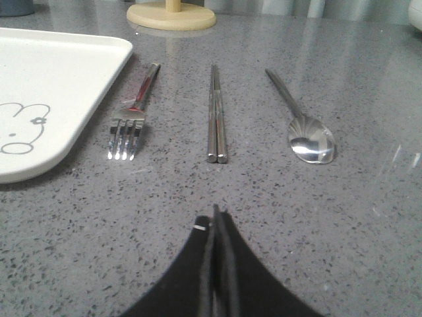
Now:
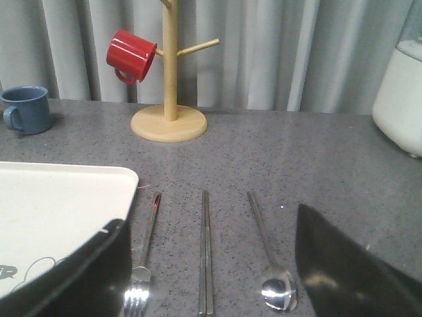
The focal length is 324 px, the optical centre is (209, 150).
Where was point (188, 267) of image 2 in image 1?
[193, 121]
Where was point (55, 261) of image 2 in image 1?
[23, 106]
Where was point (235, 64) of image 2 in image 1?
out of view
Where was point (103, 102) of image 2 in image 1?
[96, 0]
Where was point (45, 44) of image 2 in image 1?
out of view
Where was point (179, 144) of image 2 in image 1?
[182, 32]
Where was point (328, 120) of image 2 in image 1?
[355, 25]
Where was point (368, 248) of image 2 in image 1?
[418, 117]
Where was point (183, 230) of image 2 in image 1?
[187, 94]
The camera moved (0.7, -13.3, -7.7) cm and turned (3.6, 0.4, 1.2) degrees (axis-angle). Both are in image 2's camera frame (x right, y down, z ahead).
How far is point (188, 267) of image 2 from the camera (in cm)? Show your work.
Same point in image 1: (193, 121)
Lens distortion: small
Corrected for the turn = (193, 121) rotated by (-3.6, -0.4, -1.2) degrees = (190, 142)
Shift in y = 142 - 267 = -125 px
Pixels from centre = 142 - 150 = -8 px
Depth = (focal length · move down - pixels from centre · move ahead) / shift = (324 · (-13.3) - (-8) · (-7.7)) / (-125) = (-4309.2 - 61.6) / (-125) = -4370.8 / (-125) = 35.0 cm
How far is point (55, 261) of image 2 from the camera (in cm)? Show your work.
Same point in image 1: (23, 106)
Lens distortion: small
Corrected for the turn = (23, 106) rotated by (-3.6, -0.4, -1.2) degrees = (20, 130)
Shift in y = 130 - 261 = -131 px
Pixels from centre = 130 - 150 = -20 px
Depth = (focal length · move down - pixels from centre · move ahead) / shift = (324 · (-13.3) - (-20) · (-7.7)) / (-131) = (-4309.2 - 154) / (-131) = -4463.2 / (-131) = 34.1 cm
